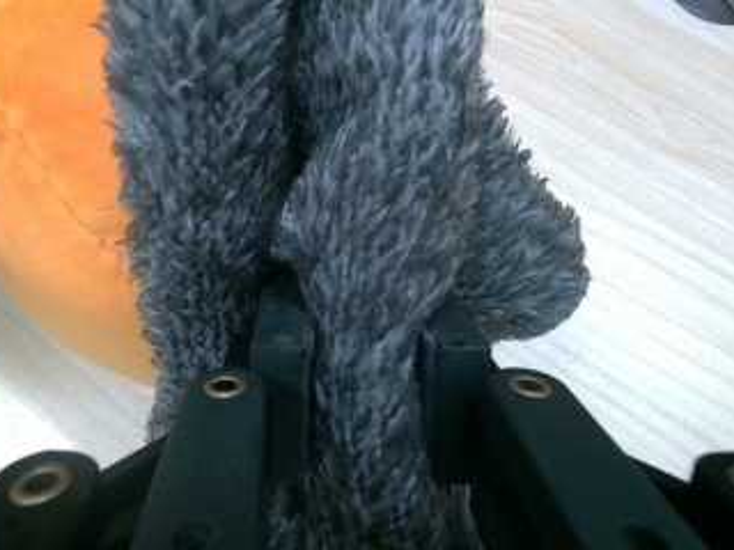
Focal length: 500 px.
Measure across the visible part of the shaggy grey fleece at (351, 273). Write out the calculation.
Real size ~ 8.2 cm
Endpoints: (136, 273), (586, 273)
Apparent size = 586 - 136 = 450 px
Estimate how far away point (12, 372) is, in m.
0.178
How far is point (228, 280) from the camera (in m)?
0.080
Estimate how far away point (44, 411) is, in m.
0.173
